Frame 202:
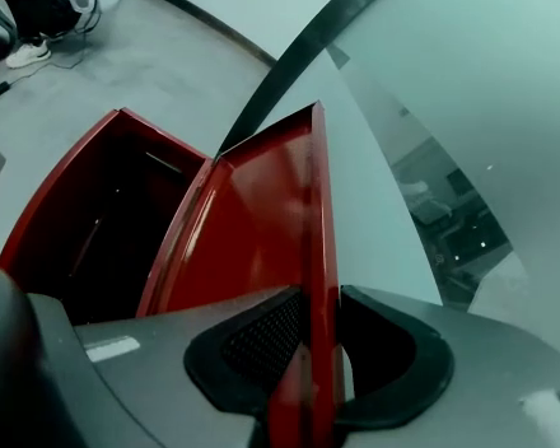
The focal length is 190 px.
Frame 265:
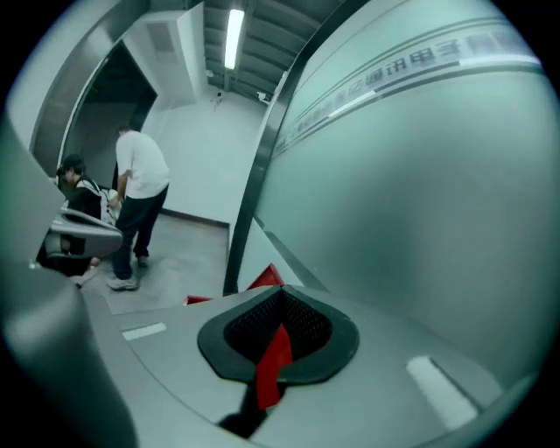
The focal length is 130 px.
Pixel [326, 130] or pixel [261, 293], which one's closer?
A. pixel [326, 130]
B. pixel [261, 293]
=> B
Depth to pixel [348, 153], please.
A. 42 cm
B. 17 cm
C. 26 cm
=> C
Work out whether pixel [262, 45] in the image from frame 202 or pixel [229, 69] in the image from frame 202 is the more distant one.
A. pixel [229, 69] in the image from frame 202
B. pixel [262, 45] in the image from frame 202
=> B
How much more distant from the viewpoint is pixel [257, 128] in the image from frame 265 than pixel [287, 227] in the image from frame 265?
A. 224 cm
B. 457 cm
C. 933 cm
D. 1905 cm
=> A
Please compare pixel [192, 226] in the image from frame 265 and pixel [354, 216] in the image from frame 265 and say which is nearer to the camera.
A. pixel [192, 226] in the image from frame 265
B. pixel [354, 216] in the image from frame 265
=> B
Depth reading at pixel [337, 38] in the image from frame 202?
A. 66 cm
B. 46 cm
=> B
